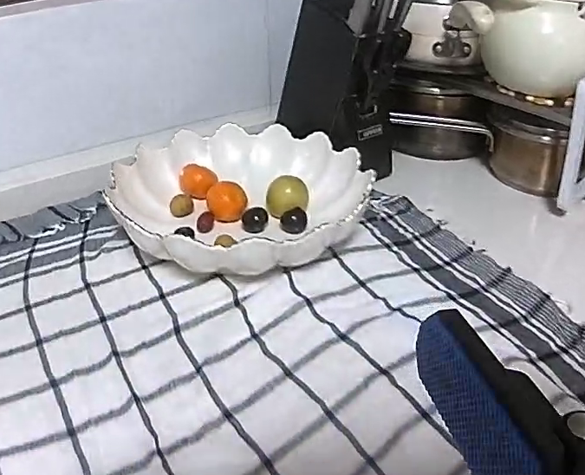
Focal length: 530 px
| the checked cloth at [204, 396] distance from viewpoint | 0.389 m |
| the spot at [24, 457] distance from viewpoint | 0.321 m |
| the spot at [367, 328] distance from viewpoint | 0.459 m |
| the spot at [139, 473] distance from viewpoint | 0.324 m |
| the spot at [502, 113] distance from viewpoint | 0.662 m |
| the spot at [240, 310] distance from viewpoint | 0.478 m |
